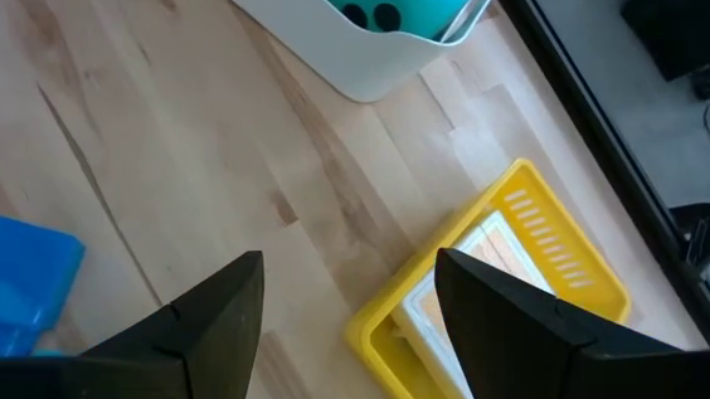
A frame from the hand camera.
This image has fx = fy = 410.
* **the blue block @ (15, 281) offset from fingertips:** left 13 cm, then down 3 cm, then forward 4 cm
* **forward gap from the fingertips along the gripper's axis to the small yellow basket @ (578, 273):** 13 cm
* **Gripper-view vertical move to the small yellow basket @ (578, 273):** down
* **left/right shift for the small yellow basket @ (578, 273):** right 15 cm
